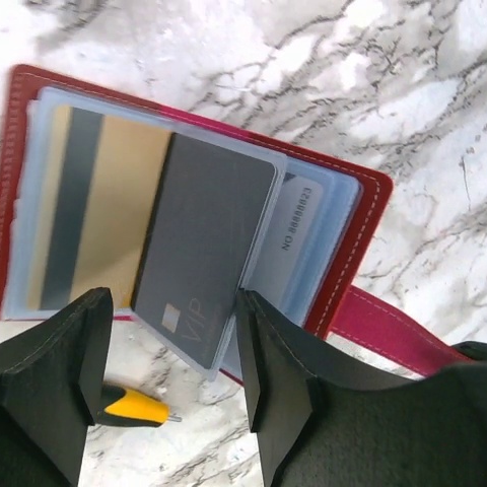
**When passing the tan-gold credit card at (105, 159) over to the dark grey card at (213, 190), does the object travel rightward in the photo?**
yes

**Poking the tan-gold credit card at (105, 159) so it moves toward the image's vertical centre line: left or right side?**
left

